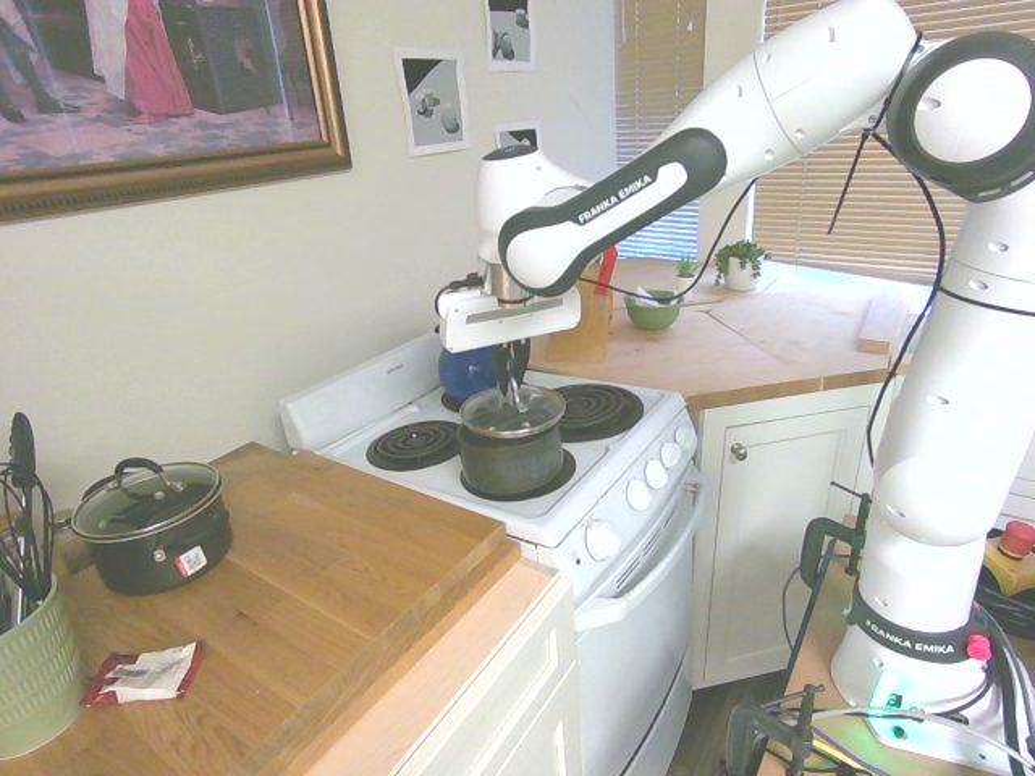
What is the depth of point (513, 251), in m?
0.68
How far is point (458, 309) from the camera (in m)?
0.83
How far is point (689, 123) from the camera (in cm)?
59.5
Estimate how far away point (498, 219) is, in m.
0.77
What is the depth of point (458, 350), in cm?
86.3
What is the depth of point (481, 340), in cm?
86.8
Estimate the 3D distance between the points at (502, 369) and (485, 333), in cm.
7.2
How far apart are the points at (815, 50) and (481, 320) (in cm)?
47.6
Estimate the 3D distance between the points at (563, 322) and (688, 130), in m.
0.36
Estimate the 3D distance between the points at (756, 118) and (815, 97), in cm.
5.0
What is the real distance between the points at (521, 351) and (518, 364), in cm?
2.1
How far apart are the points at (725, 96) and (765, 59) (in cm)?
4.3
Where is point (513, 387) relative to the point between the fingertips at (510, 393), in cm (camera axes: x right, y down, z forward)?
0.5, -1.0, -1.0
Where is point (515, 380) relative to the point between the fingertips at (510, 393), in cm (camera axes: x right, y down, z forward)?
0.7, -1.9, -2.4
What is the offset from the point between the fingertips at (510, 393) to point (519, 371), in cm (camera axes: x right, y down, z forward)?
1.4, -3.3, -3.1
